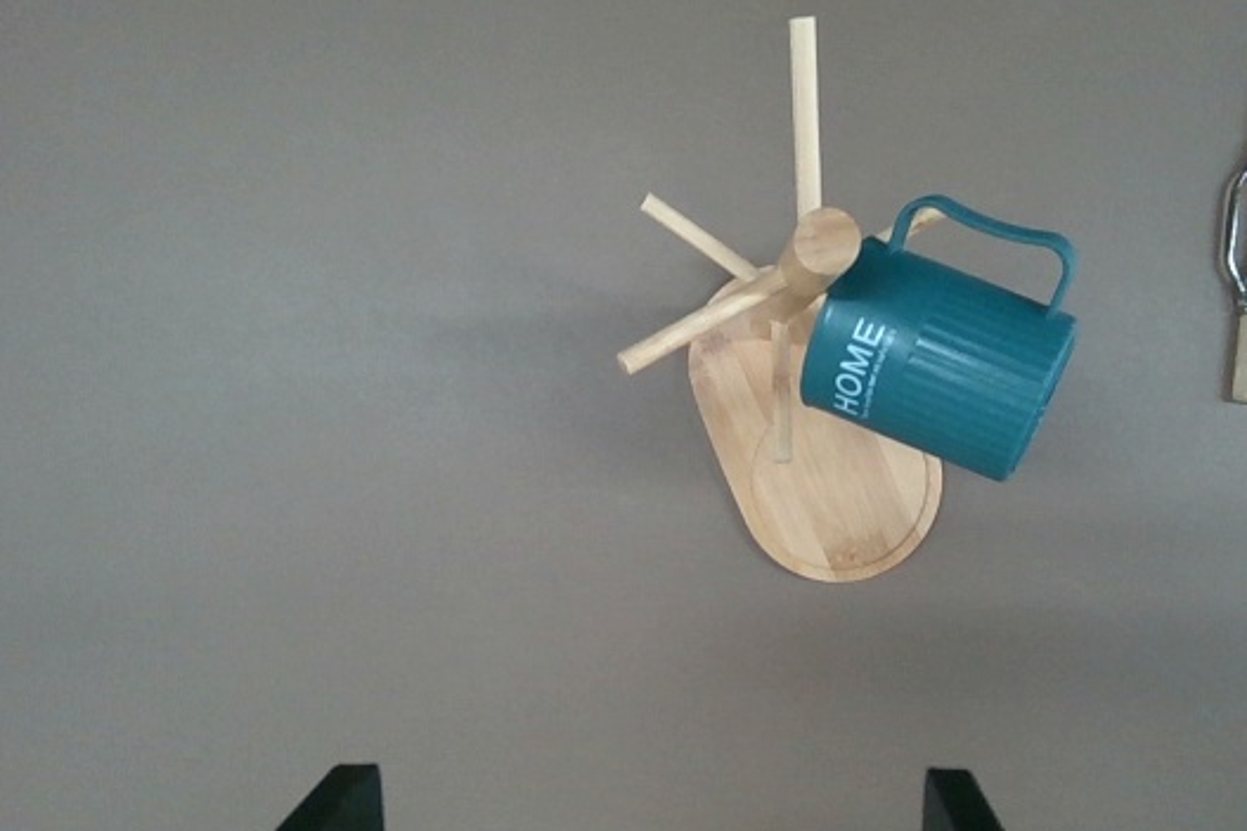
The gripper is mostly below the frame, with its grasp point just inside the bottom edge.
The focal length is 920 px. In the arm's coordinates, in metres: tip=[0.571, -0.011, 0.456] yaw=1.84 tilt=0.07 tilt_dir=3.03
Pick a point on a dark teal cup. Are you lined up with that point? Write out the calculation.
Dark teal cup: pixel (926, 353)
Spot straight below the gripper: (680, 549)
Gap right in the image ≈ 0.104 m
Gap up in the image ≈ 0.104 m
Image right, in the arm's axes = (cos(yaw), sin(yaw)) = (cos(1.84), sin(1.84)) = (-0.266, 0.964)
Image up, in the arm's axes = (-sin(yaw), cos(yaw)) = (-0.964, -0.266)
Move = gap right * image right + gap up * image up = 0.104 * (-0.266, 0.964) + 0.104 * (-0.964, -0.266) = (-0.128, 0.073) m
New position = tip + move = (0.571, -0.011) + (-0.128, 0.073) = (0.443, 0.062) m
Length of the move = sqrt((-0.128)^2 + 0.073^2) = 0.147 m
Lined up (within 0.02 m)? 0.147 >= 0.02, so no
